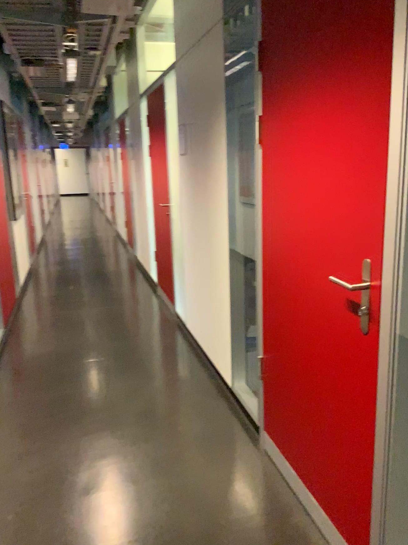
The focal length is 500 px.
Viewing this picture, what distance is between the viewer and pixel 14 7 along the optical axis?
107 inches

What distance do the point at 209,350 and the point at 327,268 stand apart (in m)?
1.83

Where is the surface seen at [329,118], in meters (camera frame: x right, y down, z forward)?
(0.41, -0.50, 1.62)

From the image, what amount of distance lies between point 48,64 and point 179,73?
1.41 meters

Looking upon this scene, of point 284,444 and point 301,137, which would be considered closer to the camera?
point 301,137

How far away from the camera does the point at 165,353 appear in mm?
3823

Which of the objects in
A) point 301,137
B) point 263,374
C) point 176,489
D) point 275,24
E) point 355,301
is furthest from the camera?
point 263,374

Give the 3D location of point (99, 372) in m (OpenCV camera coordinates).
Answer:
(-0.74, 0.70, 3.52)

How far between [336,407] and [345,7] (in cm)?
128

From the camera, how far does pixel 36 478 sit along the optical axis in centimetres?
236

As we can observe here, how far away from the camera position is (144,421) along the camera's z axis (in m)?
2.84

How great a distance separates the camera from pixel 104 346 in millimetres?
4021

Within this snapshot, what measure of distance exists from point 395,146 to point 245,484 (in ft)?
5.39

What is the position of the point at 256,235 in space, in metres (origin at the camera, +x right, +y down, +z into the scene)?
(0.28, -0.19, 2.66)

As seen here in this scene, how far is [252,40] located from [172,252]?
2188 millimetres

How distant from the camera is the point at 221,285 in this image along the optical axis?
119 inches

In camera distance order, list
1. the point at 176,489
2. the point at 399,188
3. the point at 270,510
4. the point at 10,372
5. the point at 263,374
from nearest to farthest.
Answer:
1. the point at 399,188
2. the point at 270,510
3. the point at 176,489
4. the point at 263,374
5. the point at 10,372

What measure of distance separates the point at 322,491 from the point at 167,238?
299 centimetres

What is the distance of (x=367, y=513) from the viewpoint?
5.27ft

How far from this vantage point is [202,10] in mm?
2831

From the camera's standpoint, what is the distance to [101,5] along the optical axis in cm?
275
